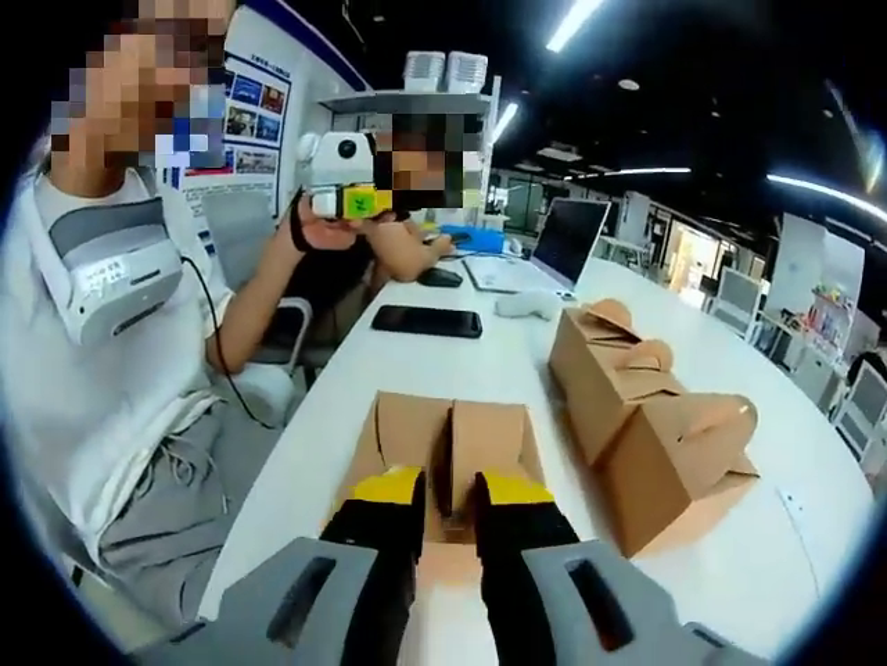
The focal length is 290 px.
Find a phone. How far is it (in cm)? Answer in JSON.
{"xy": [426, 321], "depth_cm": 46.3}
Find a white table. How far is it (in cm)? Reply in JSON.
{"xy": [416, 358], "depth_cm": 37.4}
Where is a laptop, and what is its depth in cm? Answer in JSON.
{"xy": [561, 239], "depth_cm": 77.7}
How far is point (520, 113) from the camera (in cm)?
351.6
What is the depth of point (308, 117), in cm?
167.5
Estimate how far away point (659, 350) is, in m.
0.22
